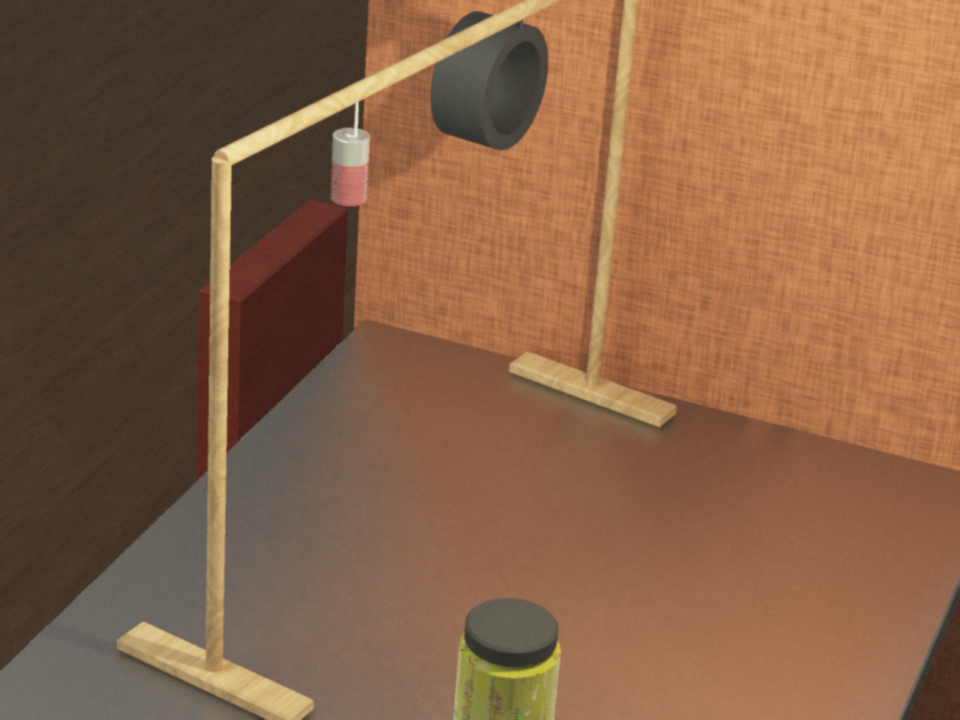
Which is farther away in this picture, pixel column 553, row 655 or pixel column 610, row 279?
pixel column 610, row 279

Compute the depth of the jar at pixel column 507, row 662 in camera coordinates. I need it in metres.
1.55

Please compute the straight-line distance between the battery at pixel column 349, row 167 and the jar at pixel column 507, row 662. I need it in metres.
0.38

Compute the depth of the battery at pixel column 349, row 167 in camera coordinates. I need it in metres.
1.68

